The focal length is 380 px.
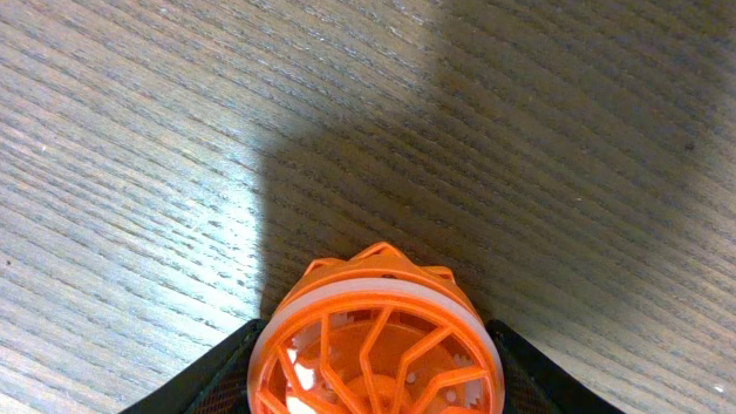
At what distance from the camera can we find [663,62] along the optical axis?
0.078 m

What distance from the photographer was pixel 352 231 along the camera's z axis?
90 mm

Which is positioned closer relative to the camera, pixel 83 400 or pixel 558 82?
pixel 558 82

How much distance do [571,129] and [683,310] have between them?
0.182 ft

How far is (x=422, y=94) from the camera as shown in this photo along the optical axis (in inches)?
3.19

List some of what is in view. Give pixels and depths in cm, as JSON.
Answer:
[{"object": "orange lattice ball", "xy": [376, 330], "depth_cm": 7.1}]

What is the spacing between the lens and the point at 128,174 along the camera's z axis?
3.44 inches

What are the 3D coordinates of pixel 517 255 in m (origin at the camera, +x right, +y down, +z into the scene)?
(0.036, 0.011, 0.090)

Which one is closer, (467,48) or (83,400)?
(467,48)

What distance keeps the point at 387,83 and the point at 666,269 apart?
0.080m

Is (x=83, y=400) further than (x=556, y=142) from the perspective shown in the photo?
Yes

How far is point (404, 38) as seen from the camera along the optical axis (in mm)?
78

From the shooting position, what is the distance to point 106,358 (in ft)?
0.333

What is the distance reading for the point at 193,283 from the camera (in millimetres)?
95

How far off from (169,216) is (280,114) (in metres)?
0.037

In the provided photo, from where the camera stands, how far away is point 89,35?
0.261 ft

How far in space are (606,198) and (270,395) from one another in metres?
0.084

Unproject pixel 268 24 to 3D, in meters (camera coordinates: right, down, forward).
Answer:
(-0.020, -0.038, 0.078)
